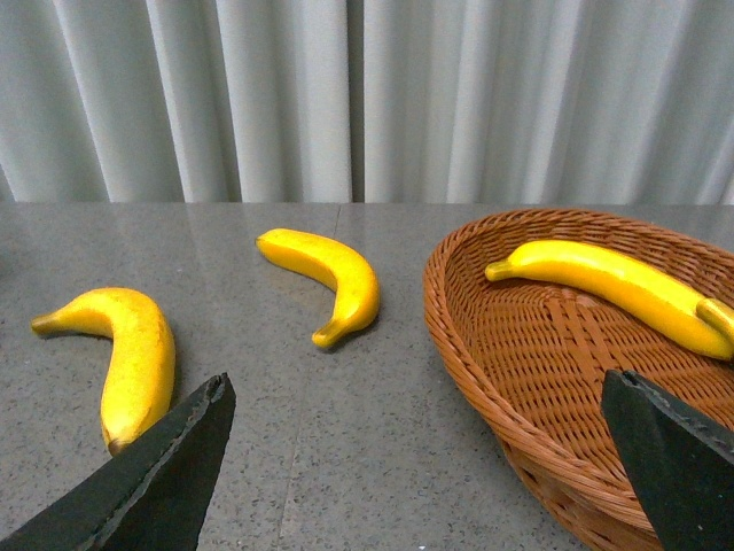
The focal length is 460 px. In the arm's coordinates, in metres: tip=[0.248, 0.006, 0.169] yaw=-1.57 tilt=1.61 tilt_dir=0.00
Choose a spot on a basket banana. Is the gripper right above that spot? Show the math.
Basket banana: pixel (608, 282)
Going straight down, the gripper lands: below the picture
Error right in the picture: about 0.190 m
Error up in the picture: about 0.255 m
Picture right, in the arm's axes = (cos(yaw), sin(yaw)) = (cos(-1.57), sin(-1.57)) = (0.001, -1.000)
Picture up, in the arm's axes = (-sin(yaw), cos(yaw)) = (1.000, 0.001)
Move = error right * picture right + error up * picture up = 0.190 * (0.001, -1.000) + 0.255 * (1.000, 0.001) = (0.255, -0.190) m
New position = tip + move = (0.248, 0.006) + (0.255, -0.190) = (0.503, -0.184) m
Distance to move = sqrt(0.255^2 + (-0.190)^2) = 0.318 m
Lined up (within 0.02 m)? 0.318 >= 0.02, so no
